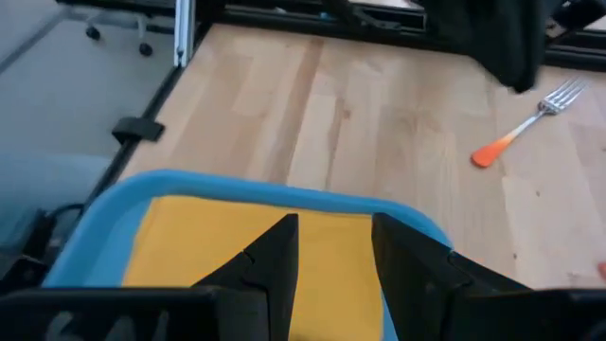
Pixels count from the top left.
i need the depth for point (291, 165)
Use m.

0.347

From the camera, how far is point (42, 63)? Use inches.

65.8

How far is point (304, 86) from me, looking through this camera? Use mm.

414

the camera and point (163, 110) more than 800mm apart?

No.

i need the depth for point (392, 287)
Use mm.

87

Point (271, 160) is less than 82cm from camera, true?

Yes.

